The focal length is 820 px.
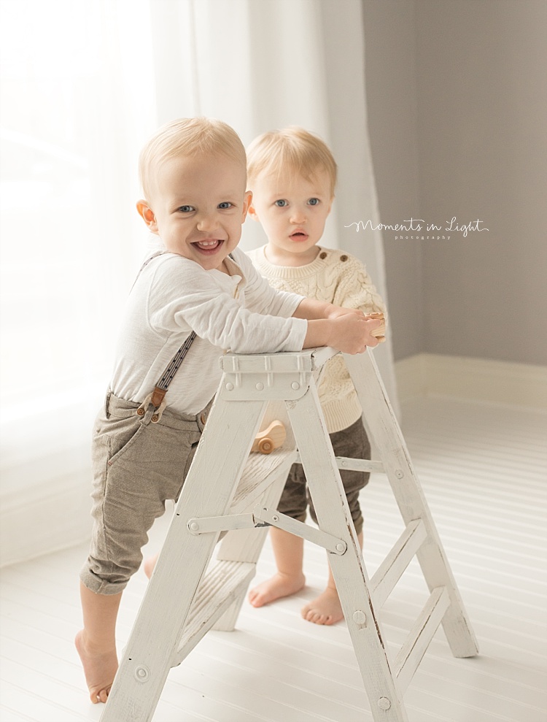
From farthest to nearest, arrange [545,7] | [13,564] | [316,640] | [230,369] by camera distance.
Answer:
[545,7], [13,564], [316,640], [230,369]

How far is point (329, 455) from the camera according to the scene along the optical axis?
3.63 feet

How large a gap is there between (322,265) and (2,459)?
891 mm

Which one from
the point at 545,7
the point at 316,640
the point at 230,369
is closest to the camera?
the point at 230,369

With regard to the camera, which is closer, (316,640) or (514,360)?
(316,640)

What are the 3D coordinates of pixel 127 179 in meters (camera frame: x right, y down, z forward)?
(-0.37, -0.46, 2.07)

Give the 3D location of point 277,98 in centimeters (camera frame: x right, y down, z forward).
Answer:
(1, -74, 232)

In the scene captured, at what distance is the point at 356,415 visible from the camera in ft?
5.52

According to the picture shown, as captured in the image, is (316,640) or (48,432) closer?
(316,640)

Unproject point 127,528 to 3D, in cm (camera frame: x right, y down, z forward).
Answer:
(-23, 26, 130)

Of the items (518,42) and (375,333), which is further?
(518,42)

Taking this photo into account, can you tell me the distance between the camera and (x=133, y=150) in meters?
2.07

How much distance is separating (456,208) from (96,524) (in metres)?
2.20

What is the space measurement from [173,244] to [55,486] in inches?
41.0

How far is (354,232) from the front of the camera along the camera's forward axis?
2.64 meters

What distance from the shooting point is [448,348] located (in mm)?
3264

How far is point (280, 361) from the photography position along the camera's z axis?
1081 mm

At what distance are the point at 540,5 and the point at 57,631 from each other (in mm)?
2468

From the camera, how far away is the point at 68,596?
181cm

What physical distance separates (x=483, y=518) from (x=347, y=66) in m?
1.42

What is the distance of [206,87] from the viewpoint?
2166 millimetres

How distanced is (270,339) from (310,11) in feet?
5.05

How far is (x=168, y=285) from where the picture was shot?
119 cm
